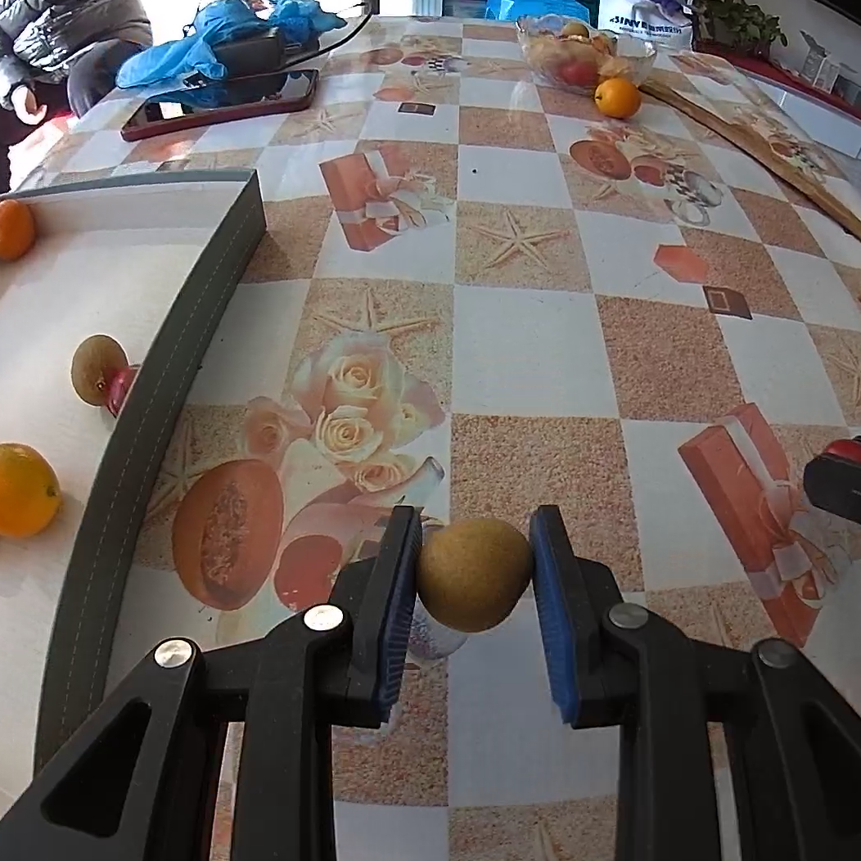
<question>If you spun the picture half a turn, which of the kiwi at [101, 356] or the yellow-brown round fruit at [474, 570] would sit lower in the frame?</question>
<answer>the kiwi</answer>
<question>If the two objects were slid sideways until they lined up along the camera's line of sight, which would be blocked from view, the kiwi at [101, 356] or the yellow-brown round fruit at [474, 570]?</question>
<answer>the kiwi</answer>
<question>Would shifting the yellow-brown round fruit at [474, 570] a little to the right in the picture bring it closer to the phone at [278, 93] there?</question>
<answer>no</answer>
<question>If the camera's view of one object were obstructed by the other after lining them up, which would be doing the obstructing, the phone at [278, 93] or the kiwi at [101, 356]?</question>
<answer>the kiwi</answer>
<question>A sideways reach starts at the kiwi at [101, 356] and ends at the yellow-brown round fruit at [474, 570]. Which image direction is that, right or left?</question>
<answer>right</answer>
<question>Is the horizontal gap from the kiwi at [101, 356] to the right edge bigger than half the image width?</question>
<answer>yes</answer>
